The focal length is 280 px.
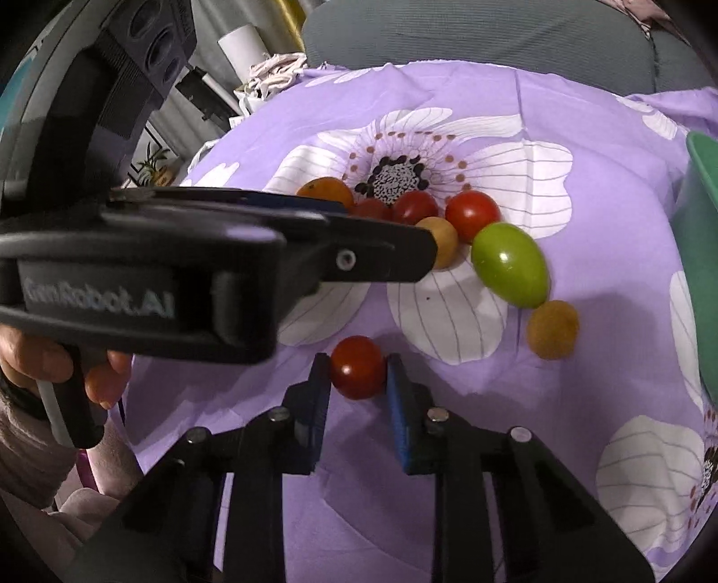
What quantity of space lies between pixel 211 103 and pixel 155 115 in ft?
3.618

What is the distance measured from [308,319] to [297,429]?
8.3 cm

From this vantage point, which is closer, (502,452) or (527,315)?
(502,452)

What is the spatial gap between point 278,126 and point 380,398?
380mm

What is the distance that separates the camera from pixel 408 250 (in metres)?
0.084

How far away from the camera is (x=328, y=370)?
110 millimetres

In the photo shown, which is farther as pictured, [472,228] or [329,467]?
[472,228]

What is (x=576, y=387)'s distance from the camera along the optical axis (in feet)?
0.280

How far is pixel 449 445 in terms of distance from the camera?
6.4 centimetres

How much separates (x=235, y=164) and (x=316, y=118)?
12.2 cm

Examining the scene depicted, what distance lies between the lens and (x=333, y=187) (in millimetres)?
167

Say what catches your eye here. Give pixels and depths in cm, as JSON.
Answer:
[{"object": "purple flowered cloth", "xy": [561, 112], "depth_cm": 18.3}, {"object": "loose red cherry tomato", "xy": [358, 367], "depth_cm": 10.8}]

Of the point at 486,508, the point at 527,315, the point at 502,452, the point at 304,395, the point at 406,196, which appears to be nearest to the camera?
the point at 486,508

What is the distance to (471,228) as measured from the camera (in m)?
0.133

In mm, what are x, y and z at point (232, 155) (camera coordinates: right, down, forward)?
(-186, -200, 334)

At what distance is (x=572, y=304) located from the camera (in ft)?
0.342

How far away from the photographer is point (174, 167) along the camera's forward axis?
171.6cm

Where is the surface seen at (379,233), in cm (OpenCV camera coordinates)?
(0.5, -1.7, 7.8)
